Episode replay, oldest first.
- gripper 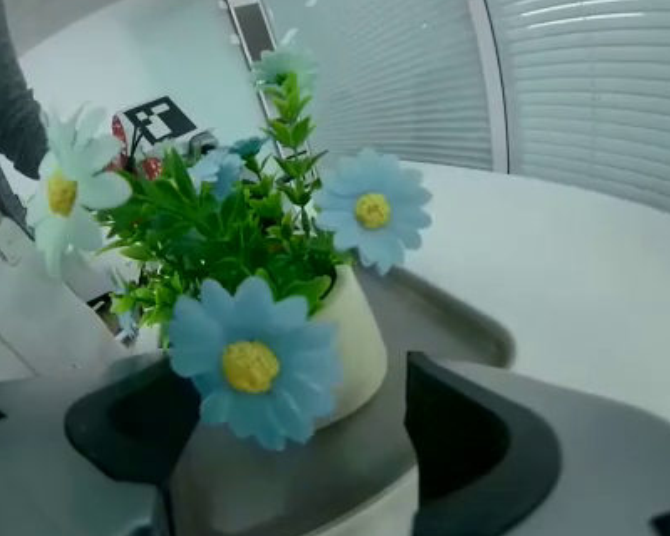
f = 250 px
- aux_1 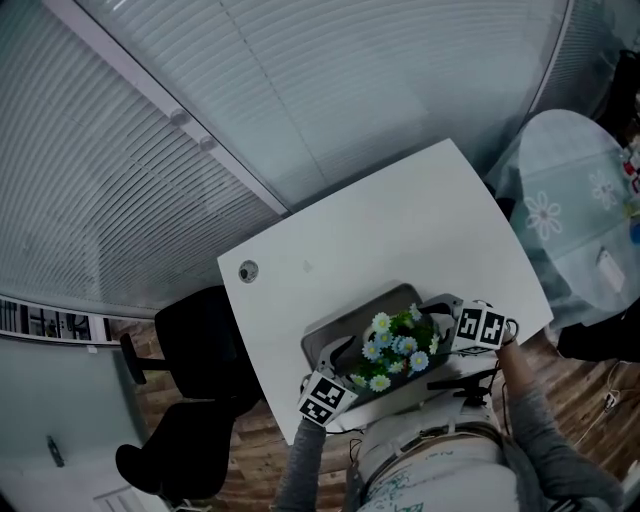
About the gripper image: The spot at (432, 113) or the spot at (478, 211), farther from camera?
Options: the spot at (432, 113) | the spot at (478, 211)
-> the spot at (432, 113)
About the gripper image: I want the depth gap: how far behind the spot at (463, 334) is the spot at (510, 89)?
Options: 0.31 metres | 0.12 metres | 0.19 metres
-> 0.19 metres
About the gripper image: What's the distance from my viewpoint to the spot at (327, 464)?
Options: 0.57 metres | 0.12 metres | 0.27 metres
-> 0.12 metres
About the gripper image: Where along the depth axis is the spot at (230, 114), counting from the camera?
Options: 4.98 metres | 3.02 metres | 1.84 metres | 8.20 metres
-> 1.84 metres
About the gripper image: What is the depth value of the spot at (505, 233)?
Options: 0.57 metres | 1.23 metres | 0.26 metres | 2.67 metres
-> 0.26 metres
